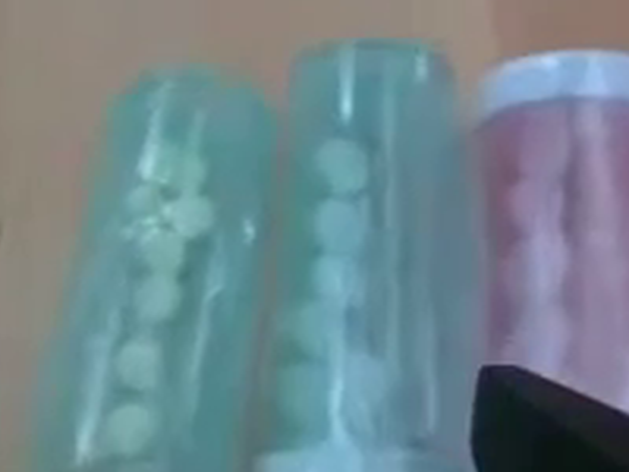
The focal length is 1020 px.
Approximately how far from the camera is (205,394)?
0.384 feet

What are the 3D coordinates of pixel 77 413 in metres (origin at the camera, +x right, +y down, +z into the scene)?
(-0.027, 0.020, 0.114)

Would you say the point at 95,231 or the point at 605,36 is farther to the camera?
the point at 605,36

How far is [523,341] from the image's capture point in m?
0.130

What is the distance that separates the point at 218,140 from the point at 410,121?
0.026 meters

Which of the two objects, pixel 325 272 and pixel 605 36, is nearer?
pixel 325 272

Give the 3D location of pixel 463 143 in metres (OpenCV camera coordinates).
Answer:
(0.019, -0.012, 0.141)

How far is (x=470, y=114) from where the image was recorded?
0.143 m

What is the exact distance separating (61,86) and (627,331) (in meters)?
0.083

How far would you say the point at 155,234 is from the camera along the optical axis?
128mm

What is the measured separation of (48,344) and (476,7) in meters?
0.087

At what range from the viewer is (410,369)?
0.123 meters

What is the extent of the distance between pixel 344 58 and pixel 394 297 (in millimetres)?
36

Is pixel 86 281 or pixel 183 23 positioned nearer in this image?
pixel 86 281

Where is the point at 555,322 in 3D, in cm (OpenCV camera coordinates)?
(2.9, 1.1, 13.1)

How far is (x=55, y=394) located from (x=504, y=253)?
0.194 feet

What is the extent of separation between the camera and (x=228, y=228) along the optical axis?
12.9cm

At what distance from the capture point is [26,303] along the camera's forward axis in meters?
0.133

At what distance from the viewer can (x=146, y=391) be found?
11.5 centimetres

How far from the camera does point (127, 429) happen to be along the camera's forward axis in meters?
0.112

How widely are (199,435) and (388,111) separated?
0.052 m
